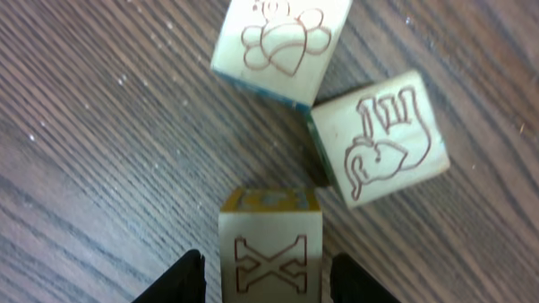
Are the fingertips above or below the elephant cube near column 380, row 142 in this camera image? below
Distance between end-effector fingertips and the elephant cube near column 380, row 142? 5.1 cm
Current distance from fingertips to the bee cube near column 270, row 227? 1.9 cm
